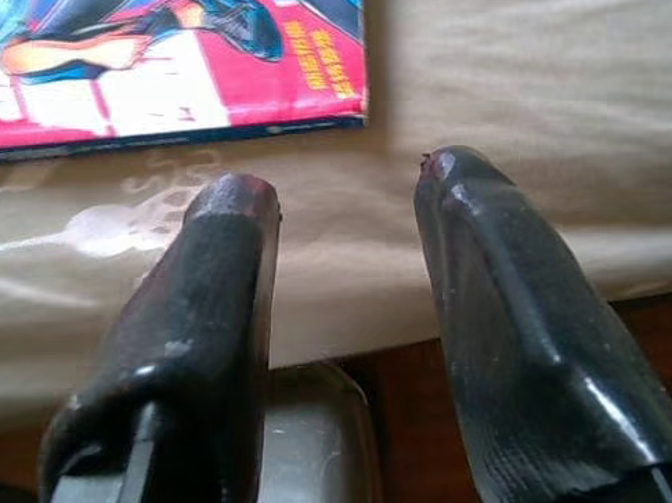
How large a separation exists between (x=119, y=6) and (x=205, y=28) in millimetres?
37

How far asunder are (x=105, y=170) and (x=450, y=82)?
0.433 ft

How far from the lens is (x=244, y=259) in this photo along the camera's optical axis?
67 mm

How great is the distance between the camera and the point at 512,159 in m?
0.193

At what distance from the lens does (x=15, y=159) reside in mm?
214

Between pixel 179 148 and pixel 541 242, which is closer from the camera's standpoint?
pixel 541 242

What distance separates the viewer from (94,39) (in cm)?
21.1

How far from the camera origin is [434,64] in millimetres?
194

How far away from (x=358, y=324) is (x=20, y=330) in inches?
5.42

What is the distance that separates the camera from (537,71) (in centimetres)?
18.9

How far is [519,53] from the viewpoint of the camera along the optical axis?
191 mm

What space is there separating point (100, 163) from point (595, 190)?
0.183 meters

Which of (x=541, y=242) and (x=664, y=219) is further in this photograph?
(x=664, y=219)

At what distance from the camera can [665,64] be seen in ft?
0.600

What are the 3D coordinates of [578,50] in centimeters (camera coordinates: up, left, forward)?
(6.9, -8.3, 18.8)

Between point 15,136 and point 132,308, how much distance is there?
0.612 ft

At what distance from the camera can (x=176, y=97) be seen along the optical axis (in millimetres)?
204

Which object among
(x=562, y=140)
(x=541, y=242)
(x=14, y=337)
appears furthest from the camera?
(x=14, y=337)

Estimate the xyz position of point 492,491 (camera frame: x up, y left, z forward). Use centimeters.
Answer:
(-3.0, -2.0, 6.9)

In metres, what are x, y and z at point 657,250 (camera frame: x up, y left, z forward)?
(0.000, -0.120, 0.204)

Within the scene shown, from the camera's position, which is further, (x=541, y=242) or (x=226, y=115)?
(x=226, y=115)

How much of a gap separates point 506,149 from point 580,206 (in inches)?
1.35

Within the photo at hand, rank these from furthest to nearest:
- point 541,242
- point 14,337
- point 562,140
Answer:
point 14,337, point 562,140, point 541,242
